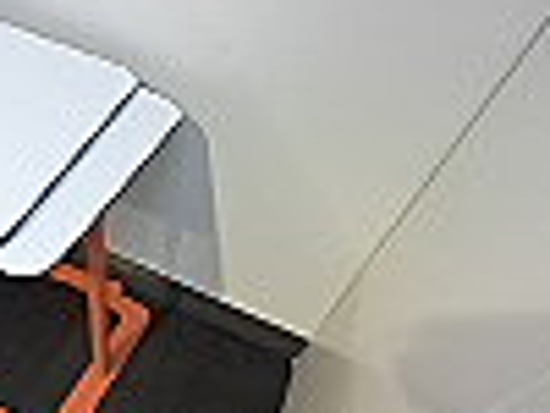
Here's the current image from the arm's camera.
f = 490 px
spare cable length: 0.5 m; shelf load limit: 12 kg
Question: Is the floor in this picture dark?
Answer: Yes, it's dark.

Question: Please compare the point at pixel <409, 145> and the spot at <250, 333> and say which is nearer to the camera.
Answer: The point at pixel <409, 145>.

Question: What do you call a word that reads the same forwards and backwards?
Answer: A word like that is called a palindrome.

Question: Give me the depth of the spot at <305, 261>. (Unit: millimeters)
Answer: 1136mm.

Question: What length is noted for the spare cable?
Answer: The spare cable is noted as 0.5 m long.

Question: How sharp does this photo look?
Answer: It looks blurry and low in resolution, with soft edges throughout.

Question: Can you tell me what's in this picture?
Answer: A tilted view shows a white tabletop with an orange support beneath it, standing on a dark floor beside pale walls.

